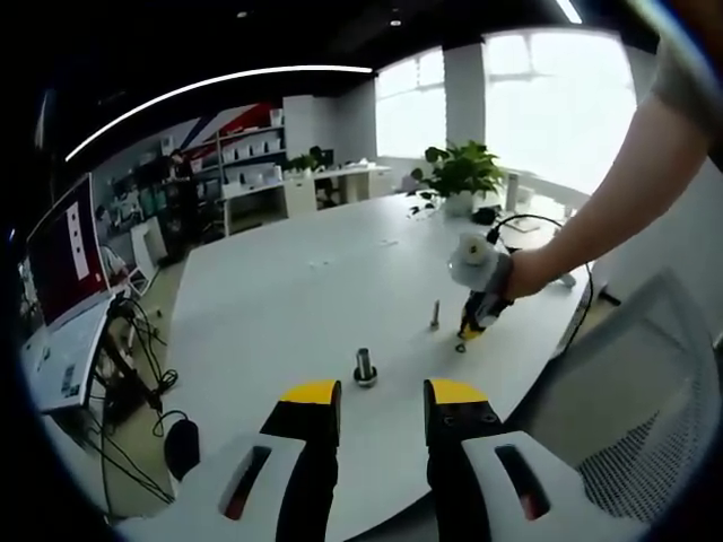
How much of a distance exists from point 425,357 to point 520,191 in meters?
1.475

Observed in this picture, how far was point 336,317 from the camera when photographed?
1.538 ft

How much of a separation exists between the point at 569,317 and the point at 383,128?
445.1cm

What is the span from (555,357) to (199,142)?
6568 mm

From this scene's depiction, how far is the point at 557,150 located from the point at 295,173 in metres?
3.308

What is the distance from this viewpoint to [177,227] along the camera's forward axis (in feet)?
10.534

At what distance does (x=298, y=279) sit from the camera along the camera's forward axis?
2.004ft

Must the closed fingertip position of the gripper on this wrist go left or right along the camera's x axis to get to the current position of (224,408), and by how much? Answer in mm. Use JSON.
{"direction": "left", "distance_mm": 238}

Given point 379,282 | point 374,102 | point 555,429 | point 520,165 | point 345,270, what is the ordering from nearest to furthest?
point 555,429 → point 379,282 → point 345,270 → point 520,165 → point 374,102

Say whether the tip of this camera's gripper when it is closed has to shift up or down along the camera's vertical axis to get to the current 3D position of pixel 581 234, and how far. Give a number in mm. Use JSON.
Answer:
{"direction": "up", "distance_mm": 101}

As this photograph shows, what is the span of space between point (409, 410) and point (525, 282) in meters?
0.231

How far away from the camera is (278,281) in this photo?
0.603 m

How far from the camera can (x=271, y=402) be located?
29.7cm

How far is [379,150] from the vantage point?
4162 millimetres

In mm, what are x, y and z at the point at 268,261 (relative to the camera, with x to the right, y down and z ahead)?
(-355, -46, 716)

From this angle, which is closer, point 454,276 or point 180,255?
point 454,276

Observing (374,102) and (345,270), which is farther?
(374,102)

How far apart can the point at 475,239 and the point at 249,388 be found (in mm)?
397

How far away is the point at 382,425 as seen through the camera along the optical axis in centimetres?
27.1

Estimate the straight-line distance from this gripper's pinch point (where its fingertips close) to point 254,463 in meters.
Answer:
0.084

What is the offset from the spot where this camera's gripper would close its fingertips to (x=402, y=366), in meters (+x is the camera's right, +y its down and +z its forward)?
(0.041, 0.093, 0.234)

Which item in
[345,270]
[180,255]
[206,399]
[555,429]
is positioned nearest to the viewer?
[555,429]

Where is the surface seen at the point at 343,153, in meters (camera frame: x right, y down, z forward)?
(-0.824, -2.925, 5.166)

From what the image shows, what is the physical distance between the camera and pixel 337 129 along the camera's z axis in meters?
5.116

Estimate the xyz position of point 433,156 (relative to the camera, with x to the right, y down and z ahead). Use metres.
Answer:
(0.238, -0.518, 0.935)

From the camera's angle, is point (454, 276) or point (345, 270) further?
point (345, 270)

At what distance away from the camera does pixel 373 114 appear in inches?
155.03
